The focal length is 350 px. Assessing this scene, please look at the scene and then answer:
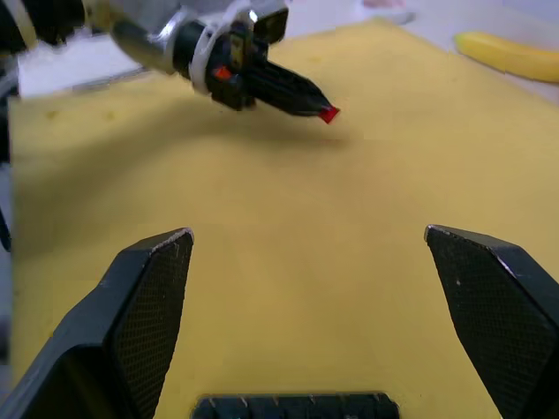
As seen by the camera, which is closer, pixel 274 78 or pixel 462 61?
pixel 274 78

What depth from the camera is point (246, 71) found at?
0.292 meters

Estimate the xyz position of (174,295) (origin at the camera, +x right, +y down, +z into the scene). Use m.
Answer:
(-0.026, 0.021, 0.086)

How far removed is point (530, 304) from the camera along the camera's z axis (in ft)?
0.203

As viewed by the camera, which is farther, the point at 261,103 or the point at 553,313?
the point at 261,103

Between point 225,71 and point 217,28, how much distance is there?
35 millimetres

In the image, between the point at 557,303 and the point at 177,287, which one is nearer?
the point at 557,303

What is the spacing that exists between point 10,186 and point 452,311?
352mm

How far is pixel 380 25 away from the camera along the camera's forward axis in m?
0.517

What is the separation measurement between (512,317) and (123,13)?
337mm

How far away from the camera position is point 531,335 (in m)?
0.062

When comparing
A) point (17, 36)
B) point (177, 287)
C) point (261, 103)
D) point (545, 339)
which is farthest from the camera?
point (261, 103)

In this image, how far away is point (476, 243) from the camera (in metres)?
0.079

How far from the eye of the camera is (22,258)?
0.247 metres

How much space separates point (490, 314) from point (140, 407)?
7.3 cm

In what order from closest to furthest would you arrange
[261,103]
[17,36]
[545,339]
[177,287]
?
[545,339], [177,287], [17,36], [261,103]

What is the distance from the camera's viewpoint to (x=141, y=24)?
290mm

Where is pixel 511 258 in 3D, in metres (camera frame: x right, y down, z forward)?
(0.048, 0.010, 0.071)

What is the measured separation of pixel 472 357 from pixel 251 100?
0.281m

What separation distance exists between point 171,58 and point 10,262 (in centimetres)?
20.5

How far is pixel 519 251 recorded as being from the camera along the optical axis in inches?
2.88

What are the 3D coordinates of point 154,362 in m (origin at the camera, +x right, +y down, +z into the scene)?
(-0.026, 0.032, 0.072)

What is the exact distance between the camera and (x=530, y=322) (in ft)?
0.203
